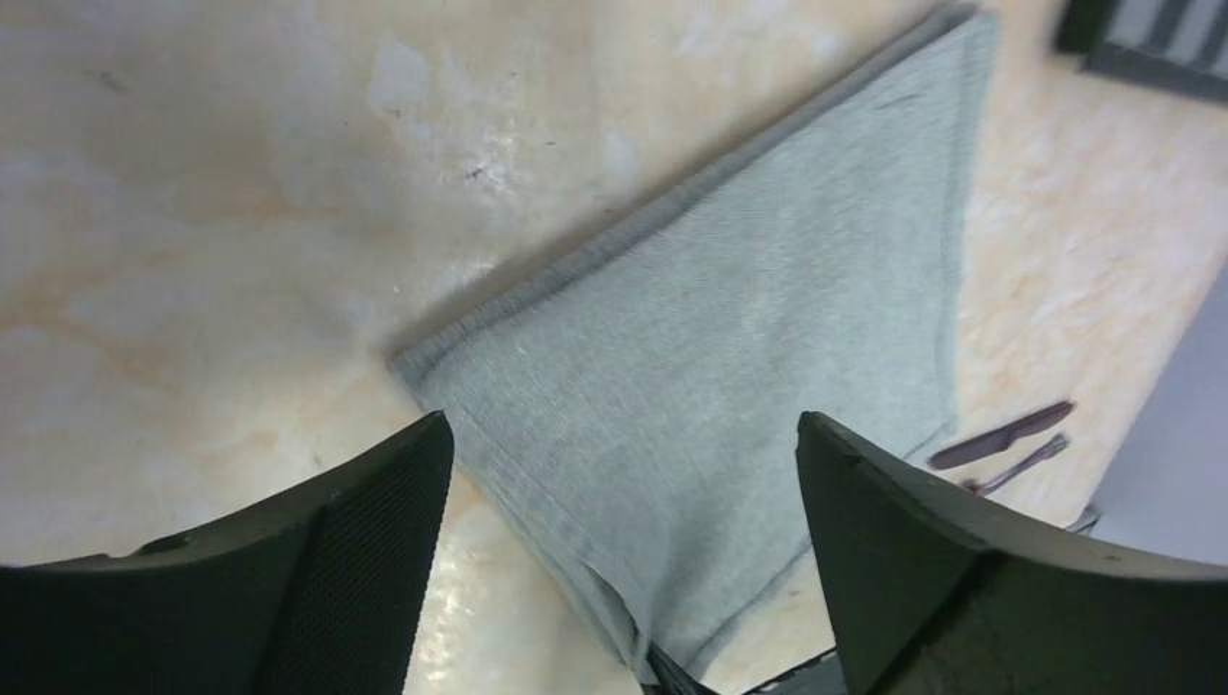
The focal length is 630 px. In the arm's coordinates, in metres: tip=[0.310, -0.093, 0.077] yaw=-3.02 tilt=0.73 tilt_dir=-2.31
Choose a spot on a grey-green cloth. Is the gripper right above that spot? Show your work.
Grey-green cloth: at (752, 307)
Where the gripper would land: (520, 347)
Offset right in the image ≈ 0.100 m
Offset up in the image ≈ -0.007 m (as if seen from straight overhead; perspective puts the point's pixel above the landing spot)
Image right, in the arm's axes = (cos(yaw), sin(yaw)) = (cos(-3.02), sin(-3.02)) = (-0.993, -0.121)
Image up, in the arm's axes = (-sin(yaw), cos(yaw)) = (0.121, -0.993)
Move = offset right * image right + offset up * image up = 0.100 * (-0.993, -0.121) + (-0.007) * (0.121, -0.993) = (-0.100, -0.005) m
Goal = tip + move = (0.310, -0.093) + (-0.100, -0.005) = (0.210, -0.098) m
Distance to move = sqrt((-0.100)^2 + (-0.005)^2) = 0.100 m
Lined up (within 0.02 m)? 0.100 >= 0.02, so no
